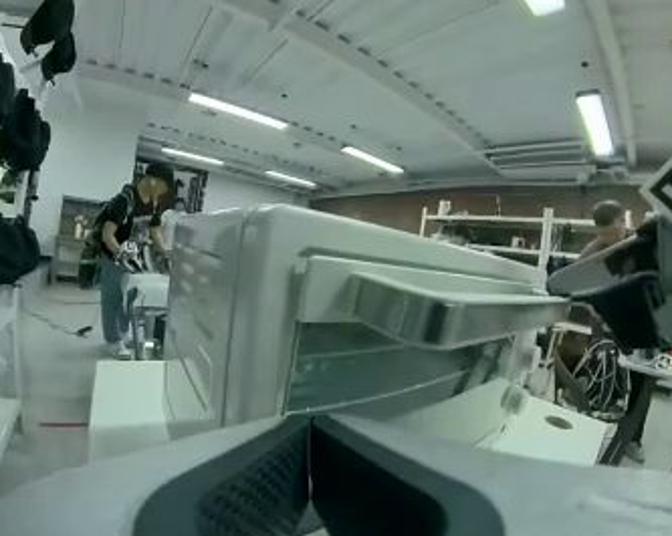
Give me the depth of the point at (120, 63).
266 centimetres
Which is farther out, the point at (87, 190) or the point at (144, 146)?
The point at (144, 146)
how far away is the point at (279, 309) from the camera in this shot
14 centimetres
